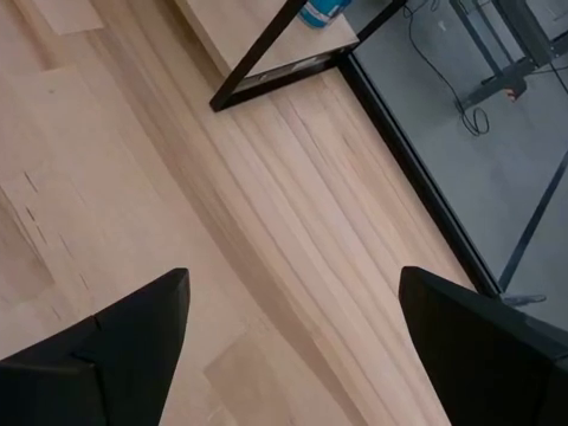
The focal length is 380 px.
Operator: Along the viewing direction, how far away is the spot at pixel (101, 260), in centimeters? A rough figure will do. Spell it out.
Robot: twenty-five centimetres
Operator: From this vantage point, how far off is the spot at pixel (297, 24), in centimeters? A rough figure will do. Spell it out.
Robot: thirty-eight centimetres
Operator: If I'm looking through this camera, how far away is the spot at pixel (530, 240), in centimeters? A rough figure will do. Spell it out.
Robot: two hundred fifty-three centimetres
